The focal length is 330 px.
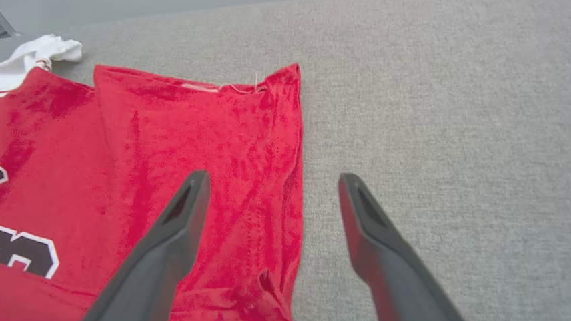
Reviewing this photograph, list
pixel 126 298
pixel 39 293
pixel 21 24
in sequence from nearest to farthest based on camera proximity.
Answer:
pixel 126 298
pixel 39 293
pixel 21 24

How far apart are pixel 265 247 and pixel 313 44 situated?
0.182 metres

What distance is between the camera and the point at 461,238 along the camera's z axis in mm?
163

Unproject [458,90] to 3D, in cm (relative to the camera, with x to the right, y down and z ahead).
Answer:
(11.3, -4.6, 22.0)

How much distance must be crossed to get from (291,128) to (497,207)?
11.6 centimetres

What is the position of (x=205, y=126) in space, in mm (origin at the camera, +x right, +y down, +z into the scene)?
(-55, -23, 220)

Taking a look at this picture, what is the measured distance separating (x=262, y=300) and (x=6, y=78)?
34.1cm

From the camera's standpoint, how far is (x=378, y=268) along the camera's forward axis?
79mm

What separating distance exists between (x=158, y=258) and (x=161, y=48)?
0.933 ft

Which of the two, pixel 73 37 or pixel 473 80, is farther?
pixel 73 37

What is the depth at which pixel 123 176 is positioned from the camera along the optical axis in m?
0.196

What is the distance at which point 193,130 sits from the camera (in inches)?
8.62

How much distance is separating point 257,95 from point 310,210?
0.095m

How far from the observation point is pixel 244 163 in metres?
0.199

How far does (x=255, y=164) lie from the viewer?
0.196 metres

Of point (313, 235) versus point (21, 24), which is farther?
point (21, 24)

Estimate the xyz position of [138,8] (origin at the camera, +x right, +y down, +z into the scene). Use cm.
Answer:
(-28.7, -29.7, 60.8)

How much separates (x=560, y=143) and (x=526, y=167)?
2.8 cm

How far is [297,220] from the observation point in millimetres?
174

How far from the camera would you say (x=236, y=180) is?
192 millimetres

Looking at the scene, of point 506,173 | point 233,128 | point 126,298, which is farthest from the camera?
point 233,128

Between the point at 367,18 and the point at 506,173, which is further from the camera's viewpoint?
the point at 367,18

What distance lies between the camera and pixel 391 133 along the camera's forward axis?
0.204m
